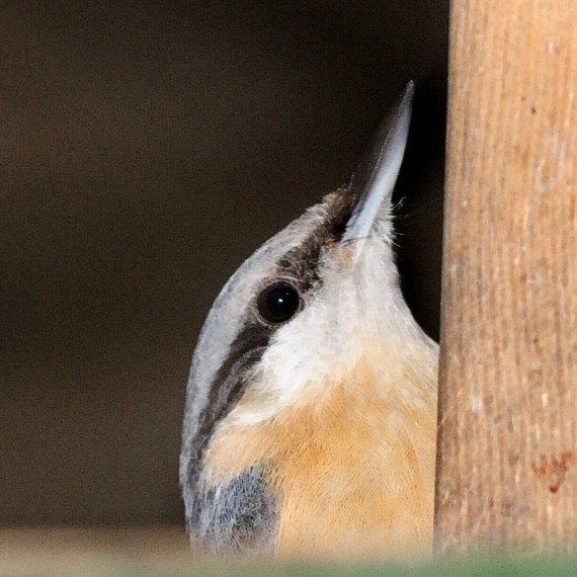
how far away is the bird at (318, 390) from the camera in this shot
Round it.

About 0.16 meters.

